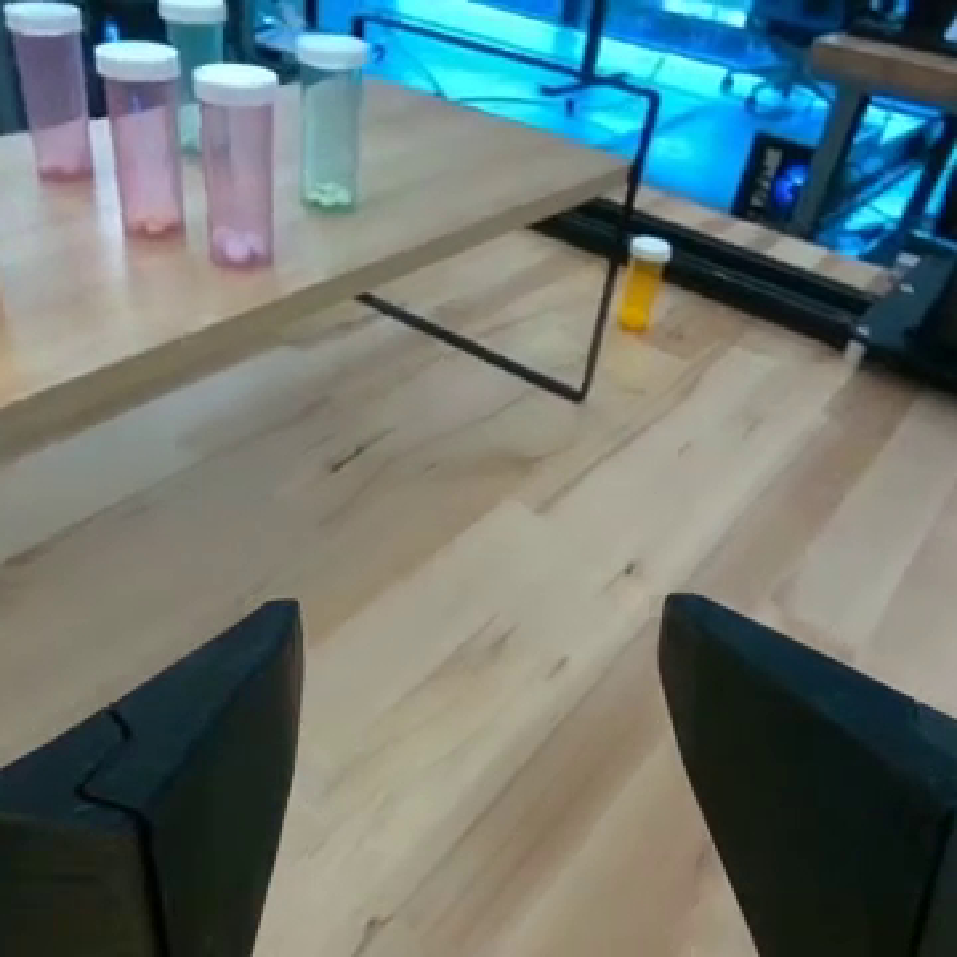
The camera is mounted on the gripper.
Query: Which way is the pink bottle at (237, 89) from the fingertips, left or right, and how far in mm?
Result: left: 62
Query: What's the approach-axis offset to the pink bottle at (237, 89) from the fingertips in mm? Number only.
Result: 194
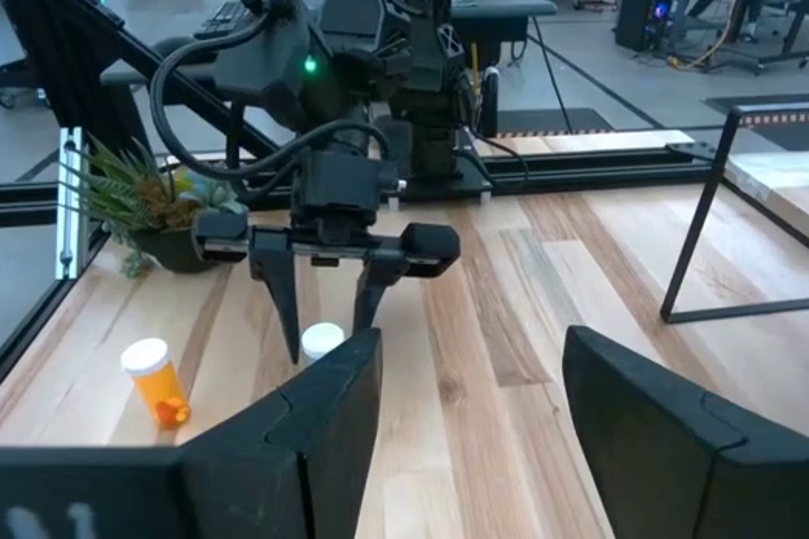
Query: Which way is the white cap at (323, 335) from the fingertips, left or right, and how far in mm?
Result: left: 78
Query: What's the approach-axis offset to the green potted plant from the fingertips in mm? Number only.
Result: 307
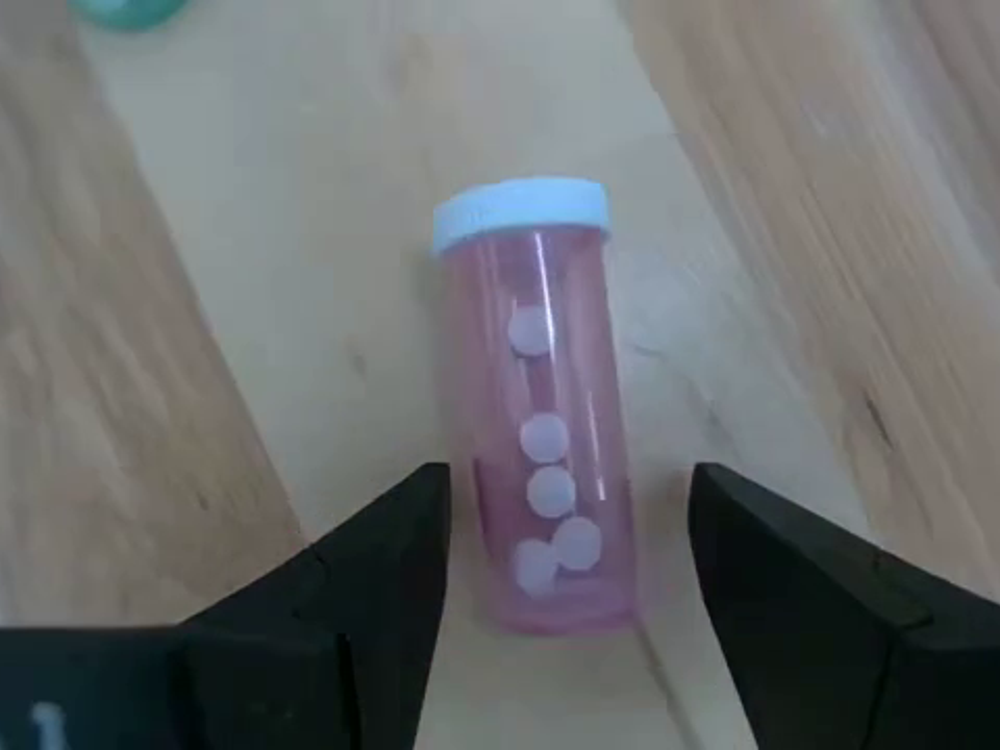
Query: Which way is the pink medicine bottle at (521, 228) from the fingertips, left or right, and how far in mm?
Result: left: 9
